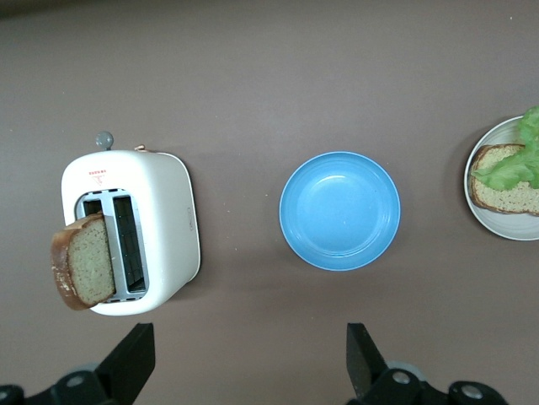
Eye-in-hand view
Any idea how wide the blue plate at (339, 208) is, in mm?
Approximately 195mm.
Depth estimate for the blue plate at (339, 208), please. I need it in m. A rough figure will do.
Somewhere near 0.55m.
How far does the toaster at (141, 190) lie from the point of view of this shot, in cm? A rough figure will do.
42cm from the camera.
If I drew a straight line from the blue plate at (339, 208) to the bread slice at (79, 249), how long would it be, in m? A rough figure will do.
approx 0.38m
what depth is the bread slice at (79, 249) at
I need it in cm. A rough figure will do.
It's about 37cm away.
